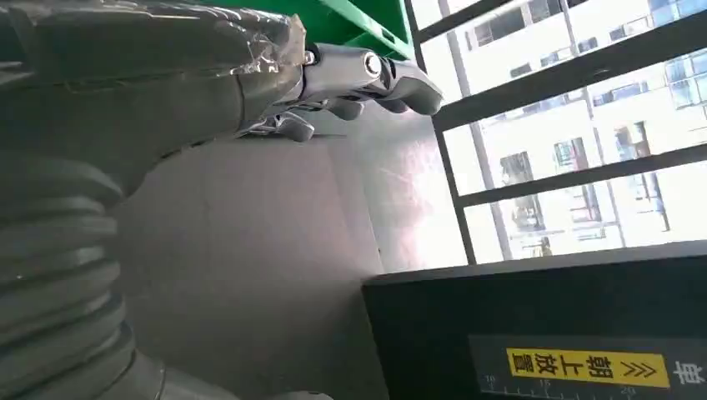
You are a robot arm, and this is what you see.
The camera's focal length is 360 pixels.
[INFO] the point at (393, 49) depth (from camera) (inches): 12
